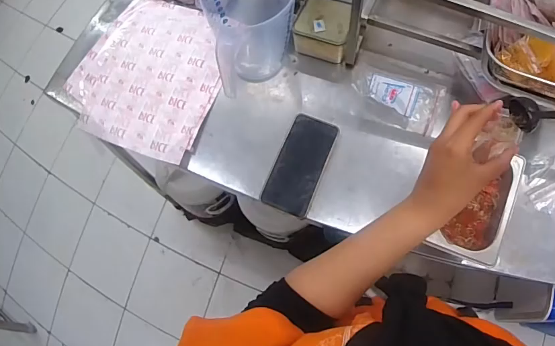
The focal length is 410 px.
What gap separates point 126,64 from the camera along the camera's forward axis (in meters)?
0.747

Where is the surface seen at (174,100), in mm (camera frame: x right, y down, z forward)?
(-188, -116, 712)

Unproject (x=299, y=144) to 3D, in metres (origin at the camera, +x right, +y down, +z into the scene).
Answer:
(0.035, -0.044, 0.642)

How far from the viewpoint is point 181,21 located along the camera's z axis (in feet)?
2.545

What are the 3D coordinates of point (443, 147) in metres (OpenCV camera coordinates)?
(0.168, -0.024, 0.394)

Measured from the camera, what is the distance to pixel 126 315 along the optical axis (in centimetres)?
145.8

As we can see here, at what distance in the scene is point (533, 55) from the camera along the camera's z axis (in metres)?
0.543

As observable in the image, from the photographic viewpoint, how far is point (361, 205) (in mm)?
624

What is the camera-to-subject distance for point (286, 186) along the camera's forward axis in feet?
2.040

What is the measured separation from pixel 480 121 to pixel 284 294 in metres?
0.279

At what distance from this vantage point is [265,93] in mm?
705

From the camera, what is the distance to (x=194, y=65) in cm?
73.0

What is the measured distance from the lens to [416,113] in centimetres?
64.7
